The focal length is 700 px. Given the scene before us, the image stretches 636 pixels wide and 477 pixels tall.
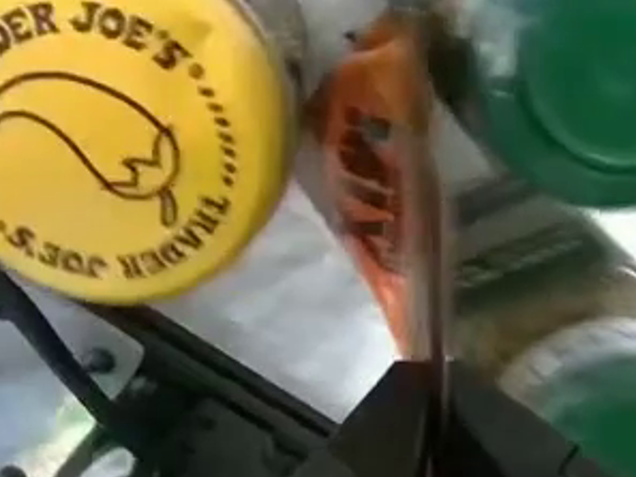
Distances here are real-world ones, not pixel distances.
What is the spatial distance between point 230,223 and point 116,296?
0.021 m

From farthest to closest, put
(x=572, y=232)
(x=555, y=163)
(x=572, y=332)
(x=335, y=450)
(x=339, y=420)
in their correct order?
(x=339, y=420), (x=572, y=232), (x=572, y=332), (x=555, y=163), (x=335, y=450)

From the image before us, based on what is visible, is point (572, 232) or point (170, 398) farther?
point (170, 398)

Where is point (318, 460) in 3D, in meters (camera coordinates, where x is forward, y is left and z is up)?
(0.071, 0.000, -0.023)

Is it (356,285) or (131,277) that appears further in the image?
(356,285)

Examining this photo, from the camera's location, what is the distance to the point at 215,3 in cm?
9.0

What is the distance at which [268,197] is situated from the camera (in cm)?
9.7

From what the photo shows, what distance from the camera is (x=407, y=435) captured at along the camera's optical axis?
0.251ft

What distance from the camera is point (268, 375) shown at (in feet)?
0.774

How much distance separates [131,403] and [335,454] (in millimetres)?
152

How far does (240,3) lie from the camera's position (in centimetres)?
9.4

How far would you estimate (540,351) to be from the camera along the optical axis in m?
0.119

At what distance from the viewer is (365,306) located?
0.225 m

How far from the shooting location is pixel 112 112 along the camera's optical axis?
90mm

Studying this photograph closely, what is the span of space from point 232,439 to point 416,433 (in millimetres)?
133

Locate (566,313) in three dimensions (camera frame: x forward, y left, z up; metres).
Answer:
(0.126, -0.046, -0.014)
